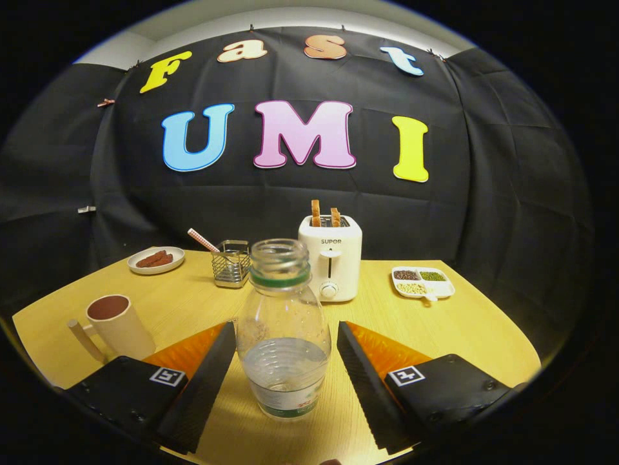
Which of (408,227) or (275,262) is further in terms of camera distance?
(408,227)

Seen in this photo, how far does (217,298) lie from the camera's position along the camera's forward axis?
385 millimetres

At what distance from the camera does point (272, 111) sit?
2.066 ft

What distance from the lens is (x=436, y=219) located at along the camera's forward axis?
2.383ft

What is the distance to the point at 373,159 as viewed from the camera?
0.677 m

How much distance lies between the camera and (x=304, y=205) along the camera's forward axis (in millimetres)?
710

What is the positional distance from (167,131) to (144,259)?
602 millimetres

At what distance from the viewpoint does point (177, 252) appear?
637 millimetres

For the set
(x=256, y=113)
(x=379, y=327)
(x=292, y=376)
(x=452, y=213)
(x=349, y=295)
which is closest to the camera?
(x=292, y=376)

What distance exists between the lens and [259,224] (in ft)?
2.393

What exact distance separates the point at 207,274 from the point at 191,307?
0.570 ft

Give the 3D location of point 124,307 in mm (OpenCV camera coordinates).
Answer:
(-271, 124, 201)

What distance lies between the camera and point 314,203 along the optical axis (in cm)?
44.8

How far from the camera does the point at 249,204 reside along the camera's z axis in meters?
0.712

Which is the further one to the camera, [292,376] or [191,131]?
[191,131]

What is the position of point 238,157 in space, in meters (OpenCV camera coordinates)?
(-0.244, -0.303, 0.671)

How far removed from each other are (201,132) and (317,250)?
687 mm

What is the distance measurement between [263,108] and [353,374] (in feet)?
2.713

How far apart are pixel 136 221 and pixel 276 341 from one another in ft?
3.448

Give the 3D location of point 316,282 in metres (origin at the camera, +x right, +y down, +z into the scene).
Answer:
(0.015, 0.109, 0.394)

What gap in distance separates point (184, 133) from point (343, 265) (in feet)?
2.619

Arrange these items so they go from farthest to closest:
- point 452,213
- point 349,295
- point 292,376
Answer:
point 452,213 → point 349,295 → point 292,376

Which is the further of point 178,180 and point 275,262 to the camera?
point 178,180
